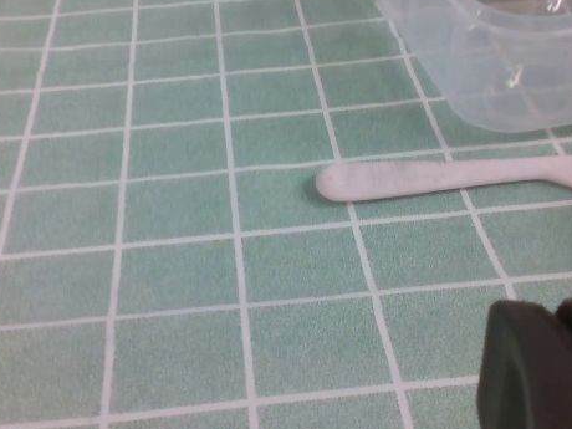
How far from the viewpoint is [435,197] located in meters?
0.31

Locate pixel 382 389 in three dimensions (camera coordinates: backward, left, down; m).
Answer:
(-0.246, -0.031, 0.056)

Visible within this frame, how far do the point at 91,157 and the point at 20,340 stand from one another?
106mm

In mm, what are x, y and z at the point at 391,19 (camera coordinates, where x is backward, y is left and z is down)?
(-417, -58, -108)

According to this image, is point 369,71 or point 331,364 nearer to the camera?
point 331,364

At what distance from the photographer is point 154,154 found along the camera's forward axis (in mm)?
348

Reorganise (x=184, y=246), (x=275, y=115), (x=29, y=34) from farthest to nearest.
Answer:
(x=29, y=34) > (x=275, y=115) > (x=184, y=246)

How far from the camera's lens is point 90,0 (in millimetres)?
463

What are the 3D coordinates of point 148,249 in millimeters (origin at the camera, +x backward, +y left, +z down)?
(-301, 55, 14)

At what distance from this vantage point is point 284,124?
14.07 inches

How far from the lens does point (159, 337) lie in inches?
10.54

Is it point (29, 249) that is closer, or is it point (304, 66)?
point (29, 249)

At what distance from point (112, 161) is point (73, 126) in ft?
0.12

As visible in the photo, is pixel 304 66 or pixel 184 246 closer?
pixel 184 246

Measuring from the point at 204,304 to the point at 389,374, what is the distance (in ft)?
0.24

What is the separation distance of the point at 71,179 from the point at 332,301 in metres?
0.14

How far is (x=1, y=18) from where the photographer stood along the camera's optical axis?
17.89 inches

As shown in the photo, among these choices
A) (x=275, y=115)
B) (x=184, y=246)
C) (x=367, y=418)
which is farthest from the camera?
(x=275, y=115)

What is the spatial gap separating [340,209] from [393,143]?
0.162 feet

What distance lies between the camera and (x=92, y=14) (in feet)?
1.48

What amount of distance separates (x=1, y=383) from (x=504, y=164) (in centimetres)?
21.3

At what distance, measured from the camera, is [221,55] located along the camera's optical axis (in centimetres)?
40.8

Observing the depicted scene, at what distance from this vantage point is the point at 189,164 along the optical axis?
0.34 m
